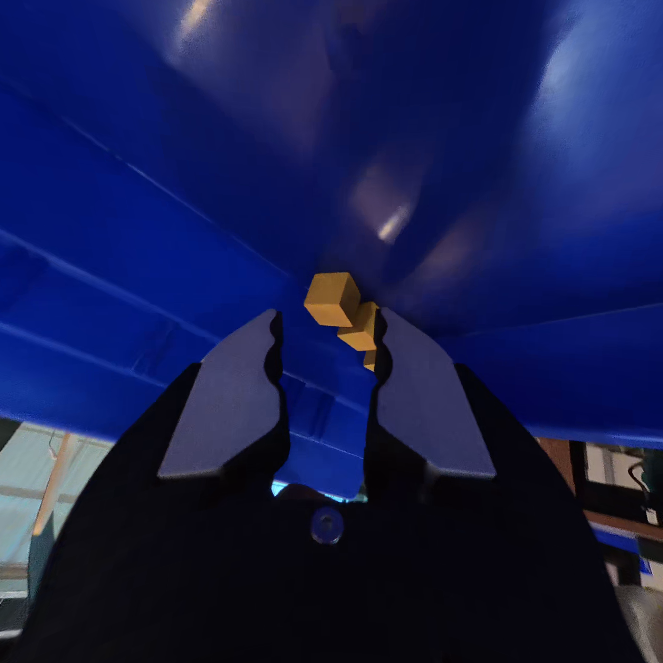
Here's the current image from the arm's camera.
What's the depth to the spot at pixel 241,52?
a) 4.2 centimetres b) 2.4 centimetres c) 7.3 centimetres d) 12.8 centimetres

c) 7.3 centimetres

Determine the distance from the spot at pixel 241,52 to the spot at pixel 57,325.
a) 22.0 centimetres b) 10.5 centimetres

b) 10.5 centimetres

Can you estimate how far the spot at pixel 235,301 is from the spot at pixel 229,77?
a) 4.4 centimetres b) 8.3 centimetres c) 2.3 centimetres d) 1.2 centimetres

b) 8.3 centimetres

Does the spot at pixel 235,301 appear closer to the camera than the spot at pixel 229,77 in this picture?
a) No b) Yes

a) No

